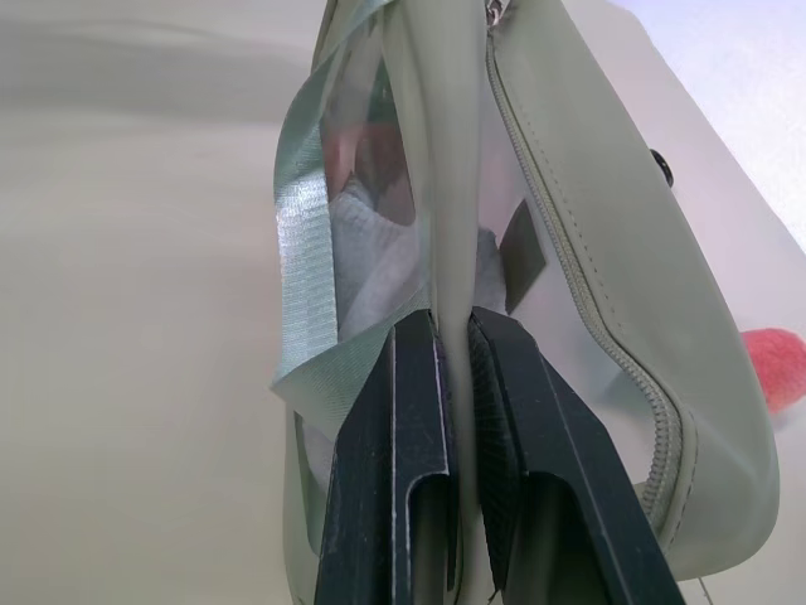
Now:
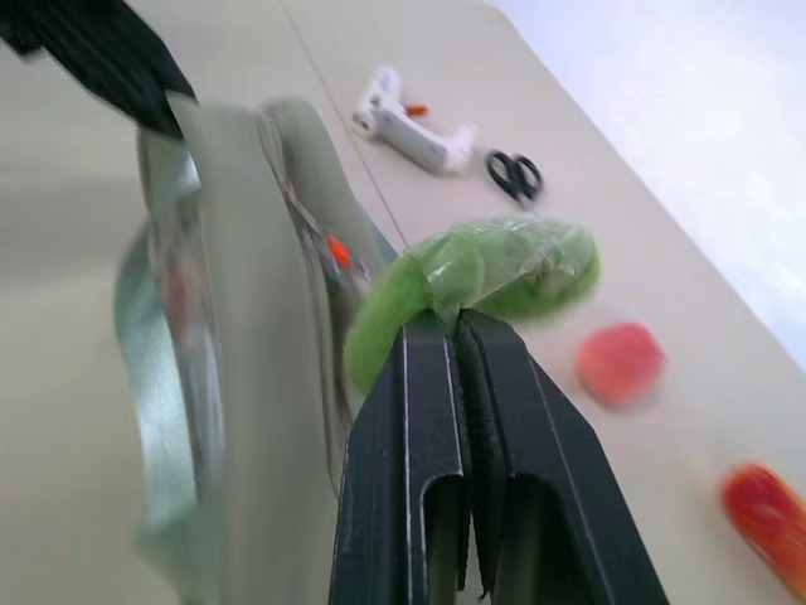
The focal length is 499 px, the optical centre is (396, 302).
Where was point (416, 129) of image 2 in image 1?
hidden
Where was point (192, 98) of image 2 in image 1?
out of view
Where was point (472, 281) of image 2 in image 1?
moved
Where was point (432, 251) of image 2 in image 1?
moved
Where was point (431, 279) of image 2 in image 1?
moved
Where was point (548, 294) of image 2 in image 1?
moved
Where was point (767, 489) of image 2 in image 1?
out of view
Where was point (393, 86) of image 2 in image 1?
hidden
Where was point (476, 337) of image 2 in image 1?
on the gripper
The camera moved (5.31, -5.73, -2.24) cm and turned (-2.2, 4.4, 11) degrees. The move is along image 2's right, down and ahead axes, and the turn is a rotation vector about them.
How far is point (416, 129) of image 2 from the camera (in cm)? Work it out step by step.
Same point in image 1: hidden, so can't triangulate
Estimated depth ≈ 49.0 cm
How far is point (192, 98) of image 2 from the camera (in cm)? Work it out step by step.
Same point in image 1: out of view, so can't triangulate
Estimated depth ≈ 21.5 cm
